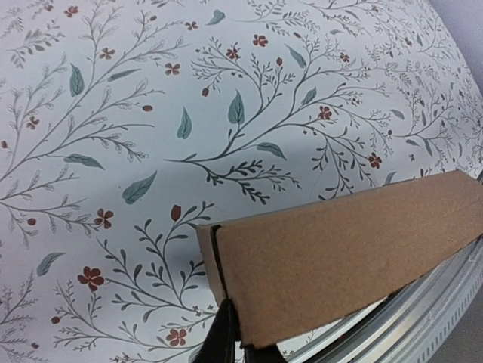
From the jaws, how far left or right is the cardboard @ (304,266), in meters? right by 0.022 m
